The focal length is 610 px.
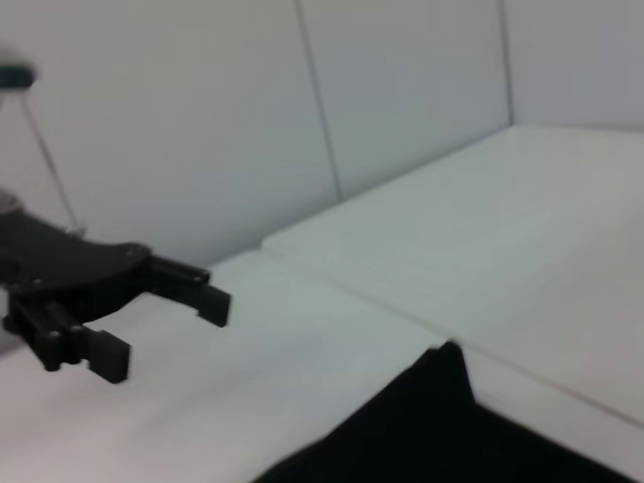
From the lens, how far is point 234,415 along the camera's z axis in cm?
52.4

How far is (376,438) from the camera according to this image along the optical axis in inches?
17.24

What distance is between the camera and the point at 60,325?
1.225 ft

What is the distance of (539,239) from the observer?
2.322 feet

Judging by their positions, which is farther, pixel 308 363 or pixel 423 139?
pixel 423 139

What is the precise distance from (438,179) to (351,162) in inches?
5.49

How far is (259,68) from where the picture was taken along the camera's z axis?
849mm

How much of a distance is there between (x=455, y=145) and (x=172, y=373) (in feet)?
2.212

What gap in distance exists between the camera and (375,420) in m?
0.449

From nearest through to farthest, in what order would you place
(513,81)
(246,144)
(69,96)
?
(69,96), (246,144), (513,81)

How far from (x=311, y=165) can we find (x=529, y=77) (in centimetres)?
42.1

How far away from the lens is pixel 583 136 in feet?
3.243

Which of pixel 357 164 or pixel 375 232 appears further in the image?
pixel 357 164

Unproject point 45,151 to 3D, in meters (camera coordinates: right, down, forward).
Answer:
(-0.338, -0.109, 0.736)

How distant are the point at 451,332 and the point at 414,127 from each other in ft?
1.721

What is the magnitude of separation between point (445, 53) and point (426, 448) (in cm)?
74.5

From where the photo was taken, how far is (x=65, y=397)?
60.8 cm

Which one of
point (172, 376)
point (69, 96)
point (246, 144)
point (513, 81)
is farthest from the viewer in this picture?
point (513, 81)

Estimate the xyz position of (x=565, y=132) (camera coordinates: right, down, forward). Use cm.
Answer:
(39.5, -18.5, 102.5)

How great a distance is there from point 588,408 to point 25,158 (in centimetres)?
65.1

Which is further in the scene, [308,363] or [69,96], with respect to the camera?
[69,96]

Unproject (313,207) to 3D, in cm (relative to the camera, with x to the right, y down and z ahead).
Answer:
(-2.3, -5.6, 96.3)

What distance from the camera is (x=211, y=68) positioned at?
0.814m
